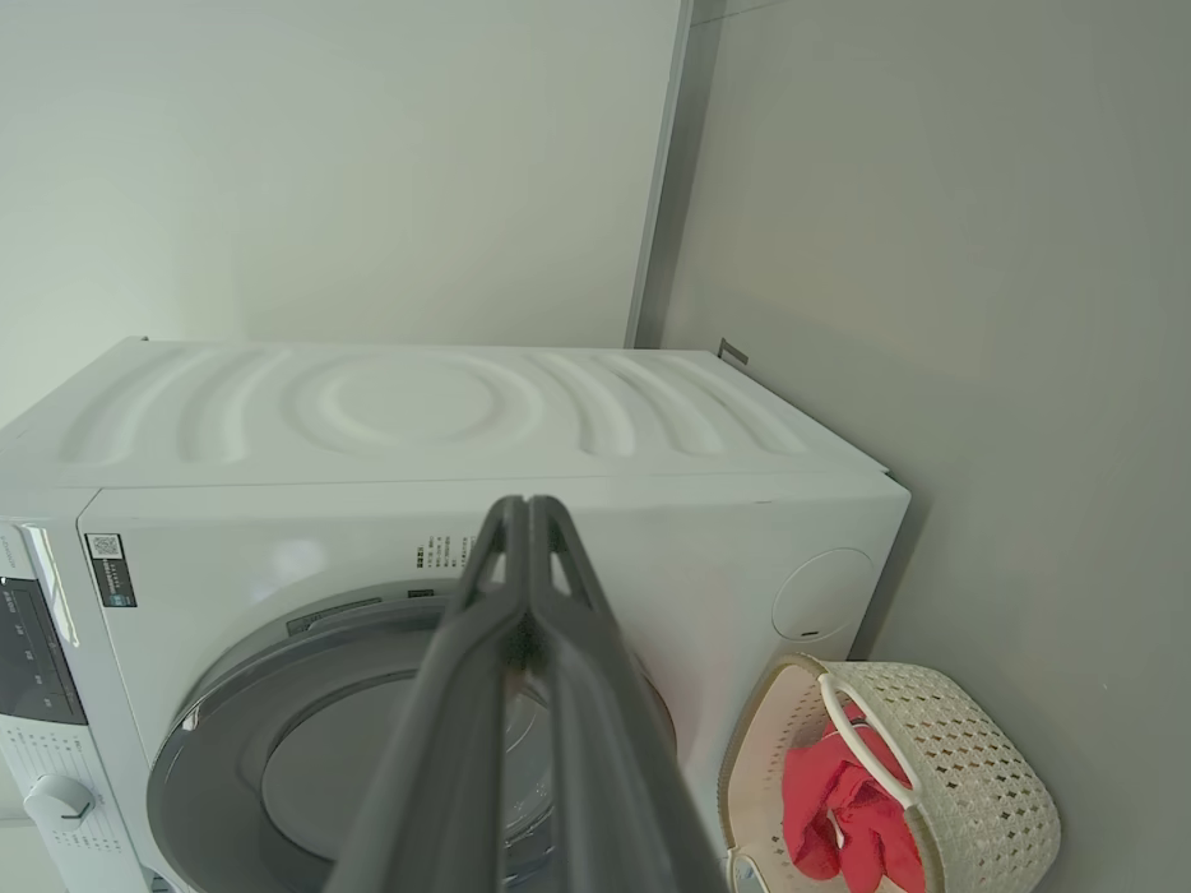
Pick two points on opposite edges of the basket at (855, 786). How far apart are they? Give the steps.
Physical size ≈ 27.8 cm
Opposite edges: (719, 786), (1043, 786)
Size in the image = 1043 - 719 = 324 px
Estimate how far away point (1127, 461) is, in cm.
39.7
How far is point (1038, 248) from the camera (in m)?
0.463
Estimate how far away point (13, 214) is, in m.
0.836
